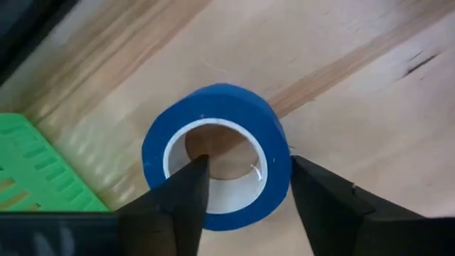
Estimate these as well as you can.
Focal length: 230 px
Prompt: Relative to the gripper, how far over to the left or right is the blue tape roll (cm)?
Response: 1.2 left

Prompt: Is the green basket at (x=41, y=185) less than 16 cm from where the fingers end?
Response: Yes.

Prompt: Using the camera on my hand, how far up or down is the blue tape roll from where I point (cm)?
Response: 3.7 up

